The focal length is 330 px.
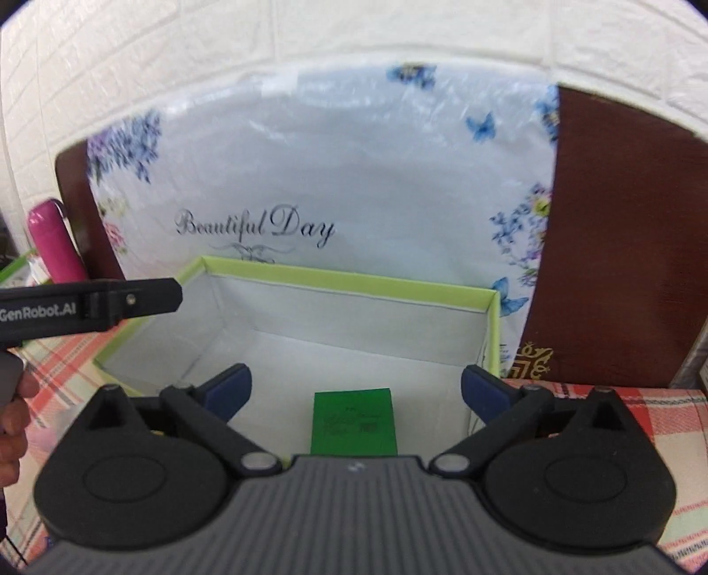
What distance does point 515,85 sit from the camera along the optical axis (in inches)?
6.08

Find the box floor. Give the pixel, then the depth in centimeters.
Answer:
[354, 354], 30.3 centimeters

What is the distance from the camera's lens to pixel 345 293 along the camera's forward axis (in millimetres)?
266

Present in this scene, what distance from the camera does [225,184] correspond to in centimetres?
25.0

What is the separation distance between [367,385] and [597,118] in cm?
27.1

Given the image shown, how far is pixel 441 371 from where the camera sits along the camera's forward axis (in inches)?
10.92

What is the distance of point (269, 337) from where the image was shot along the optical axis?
32.6 centimetres

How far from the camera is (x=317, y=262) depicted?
0.265 metres

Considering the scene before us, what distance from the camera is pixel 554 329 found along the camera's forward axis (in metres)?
0.232

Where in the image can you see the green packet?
(353, 423)

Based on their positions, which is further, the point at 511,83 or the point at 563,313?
the point at 563,313

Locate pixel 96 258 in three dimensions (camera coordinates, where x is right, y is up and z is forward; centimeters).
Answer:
(-39.5, 4.3, 39.0)

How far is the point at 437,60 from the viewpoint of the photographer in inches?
6.77

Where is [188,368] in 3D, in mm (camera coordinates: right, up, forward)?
(-165, -82, 291)

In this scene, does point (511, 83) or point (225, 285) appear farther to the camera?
point (225, 285)

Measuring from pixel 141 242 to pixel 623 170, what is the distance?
0.460 meters

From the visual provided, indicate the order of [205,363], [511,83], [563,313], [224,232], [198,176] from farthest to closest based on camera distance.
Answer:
[205,363], [224,232], [198,176], [563,313], [511,83]

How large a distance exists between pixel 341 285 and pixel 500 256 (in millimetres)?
124

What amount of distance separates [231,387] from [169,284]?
0.072m
